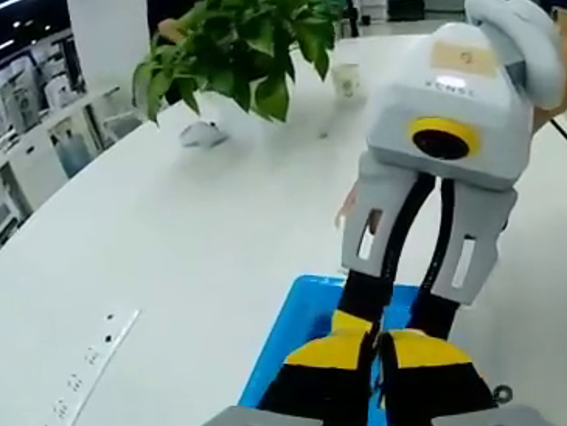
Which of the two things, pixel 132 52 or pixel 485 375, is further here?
pixel 132 52

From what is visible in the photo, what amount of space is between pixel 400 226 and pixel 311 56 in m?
0.430

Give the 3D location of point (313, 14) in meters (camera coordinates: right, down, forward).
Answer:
(0.032, -0.324, 0.470)

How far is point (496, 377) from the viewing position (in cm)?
18.9

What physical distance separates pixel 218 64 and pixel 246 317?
368 millimetres

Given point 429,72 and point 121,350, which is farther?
point 121,350

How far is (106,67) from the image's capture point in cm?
267.8

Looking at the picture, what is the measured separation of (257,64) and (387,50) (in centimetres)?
85.1

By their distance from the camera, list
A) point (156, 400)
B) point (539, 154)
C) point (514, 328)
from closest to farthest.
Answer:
point (514, 328)
point (156, 400)
point (539, 154)

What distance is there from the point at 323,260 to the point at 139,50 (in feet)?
10.929

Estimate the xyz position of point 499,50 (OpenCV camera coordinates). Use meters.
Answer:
(0.078, -0.062, 0.092)

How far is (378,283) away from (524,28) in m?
0.132

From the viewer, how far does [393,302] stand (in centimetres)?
23.6

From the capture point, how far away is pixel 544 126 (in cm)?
43.9

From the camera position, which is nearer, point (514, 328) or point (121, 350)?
point (514, 328)

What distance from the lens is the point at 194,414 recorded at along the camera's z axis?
0.238 m

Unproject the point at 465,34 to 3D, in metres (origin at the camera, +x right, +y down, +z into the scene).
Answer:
(0.066, -0.068, 0.097)

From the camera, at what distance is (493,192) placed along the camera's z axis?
5.26 inches

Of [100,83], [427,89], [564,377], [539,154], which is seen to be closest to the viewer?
[427,89]

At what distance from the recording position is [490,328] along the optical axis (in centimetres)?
22.3

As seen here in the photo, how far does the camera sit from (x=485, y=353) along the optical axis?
20.8cm

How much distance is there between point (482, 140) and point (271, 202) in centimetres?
37.1

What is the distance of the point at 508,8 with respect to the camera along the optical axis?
0.087 m
